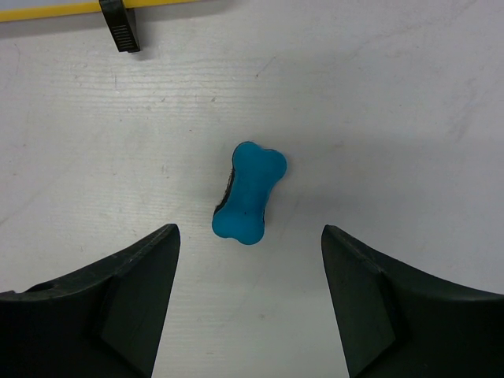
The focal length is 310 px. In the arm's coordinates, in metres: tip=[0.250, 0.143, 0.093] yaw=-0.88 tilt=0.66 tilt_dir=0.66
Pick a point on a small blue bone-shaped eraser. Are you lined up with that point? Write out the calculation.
Small blue bone-shaped eraser: at (260, 168)
Spot straight below the gripper: (243, 193)
Error right in the image ≈ 0.011 m
Error up in the image ≈ 0.018 m
Image right, in the arm's axes = (cos(yaw), sin(yaw)) = (cos(-0.88), sin(-0.88)) = (0.637, -0.771)
Image up, in the arm's axes = (-sin(yaw), cos(yaw)) = (0.771, 0.637)
Move = error right × image right + error up × image up = 0.011 × (0.637, -0.771) + 0.018 × (0.771, 0.637) = (0.021, 0.003) m
Goal = tip + move = (0.250, 0.143) + (0.021, 0.003) = (0.271, 0.146) m
Length of the move = √(0.021² + 0.003²) = 0.021 m
Lined up (within 0.02 m)? 0.021 ≥ 0.02, so no
